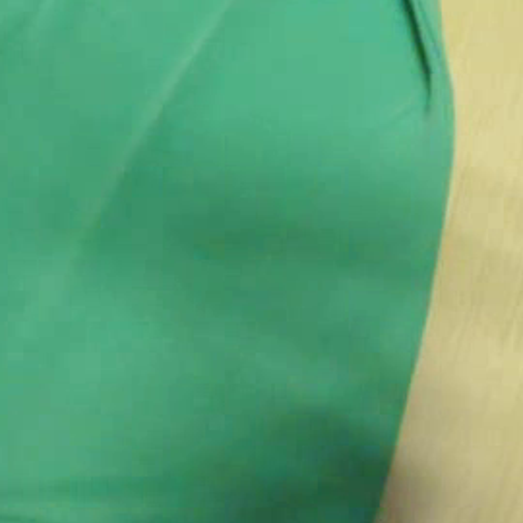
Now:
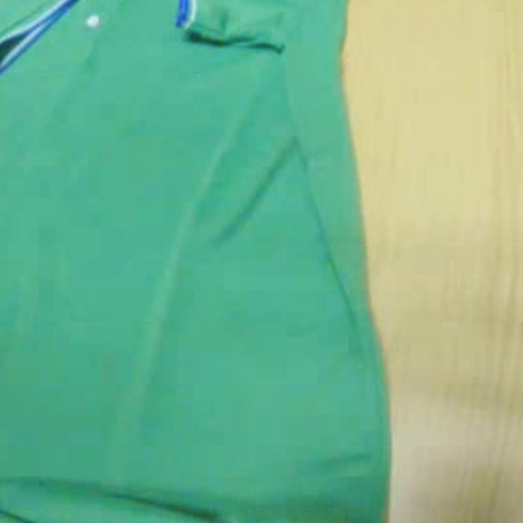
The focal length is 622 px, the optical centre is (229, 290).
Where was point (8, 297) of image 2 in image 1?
[27, 0]
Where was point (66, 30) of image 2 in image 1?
out of view
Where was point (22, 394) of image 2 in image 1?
[10, 85]
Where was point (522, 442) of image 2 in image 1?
out of view
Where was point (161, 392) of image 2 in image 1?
[189, 99]
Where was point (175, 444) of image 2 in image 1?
[192, 152]
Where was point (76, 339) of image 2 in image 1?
[97, 41]
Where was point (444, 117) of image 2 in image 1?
out of view
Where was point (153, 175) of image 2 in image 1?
out of view
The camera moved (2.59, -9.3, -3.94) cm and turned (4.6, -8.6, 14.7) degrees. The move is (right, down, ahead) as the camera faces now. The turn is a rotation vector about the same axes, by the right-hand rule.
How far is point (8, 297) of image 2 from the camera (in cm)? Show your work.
Match in image 1: (27, 0)
Lens distortion: too large to triangulate
Depth: about 26.6 cm
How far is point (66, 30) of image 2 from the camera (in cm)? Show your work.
Match in image 1: out of view, so can't triangulate
Depth: about 35.7 cm
